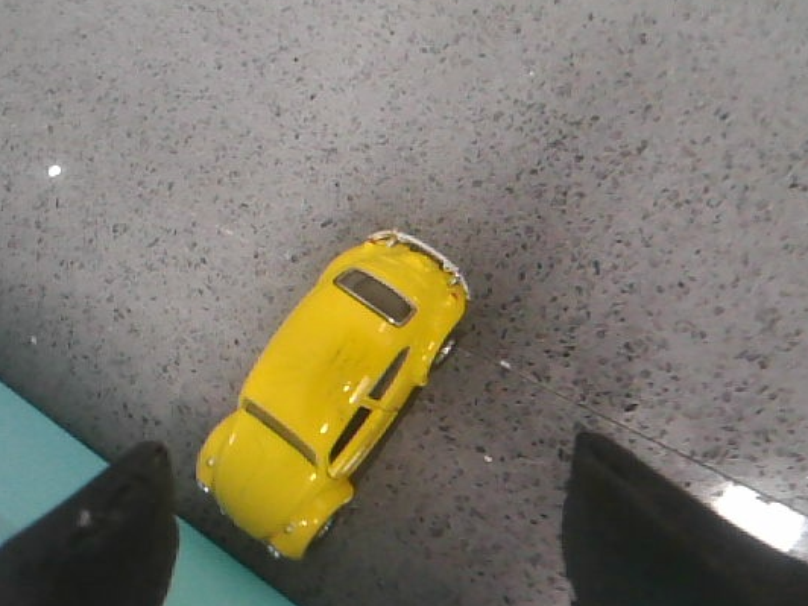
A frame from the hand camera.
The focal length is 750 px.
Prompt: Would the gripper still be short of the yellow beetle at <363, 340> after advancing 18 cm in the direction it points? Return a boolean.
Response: false

